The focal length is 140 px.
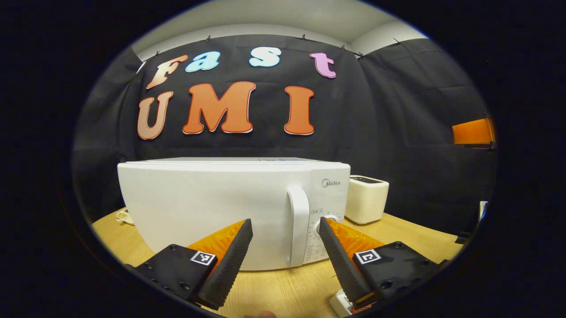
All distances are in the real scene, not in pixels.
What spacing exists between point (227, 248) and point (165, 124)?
0.823m

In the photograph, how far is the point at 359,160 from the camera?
2.283ft

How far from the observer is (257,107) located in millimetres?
640

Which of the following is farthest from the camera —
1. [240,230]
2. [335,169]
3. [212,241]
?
[335,169]

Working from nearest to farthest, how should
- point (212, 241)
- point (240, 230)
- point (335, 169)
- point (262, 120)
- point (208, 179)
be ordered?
point (212, 241)
point (240, 230)
point (208, 179)
point (335, 169)
point (262, 120)

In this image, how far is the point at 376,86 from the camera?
683 mm

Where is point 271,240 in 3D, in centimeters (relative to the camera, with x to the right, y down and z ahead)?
(-1.9, 14.4, 19.3)

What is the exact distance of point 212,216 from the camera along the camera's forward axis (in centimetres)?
16.9

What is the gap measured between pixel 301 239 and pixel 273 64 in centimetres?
91.4

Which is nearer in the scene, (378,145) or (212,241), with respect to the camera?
(212,241)

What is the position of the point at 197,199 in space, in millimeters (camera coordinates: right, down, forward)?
(-118, 60, 164)

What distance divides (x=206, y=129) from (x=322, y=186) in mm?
637

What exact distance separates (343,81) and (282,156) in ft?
2.300

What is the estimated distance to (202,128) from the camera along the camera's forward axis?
0.606m

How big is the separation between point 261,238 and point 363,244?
0.517 feet

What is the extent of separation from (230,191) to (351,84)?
986mm

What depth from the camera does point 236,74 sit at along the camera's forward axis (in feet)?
2.002

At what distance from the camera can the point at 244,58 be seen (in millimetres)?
614

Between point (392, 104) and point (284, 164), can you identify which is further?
point (392, 104)

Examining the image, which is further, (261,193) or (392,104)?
(392,104)

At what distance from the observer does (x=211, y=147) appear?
24.50 inches

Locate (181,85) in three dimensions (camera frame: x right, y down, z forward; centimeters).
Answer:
(-59.9, -51.1, 55.0)

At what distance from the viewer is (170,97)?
1.773ft
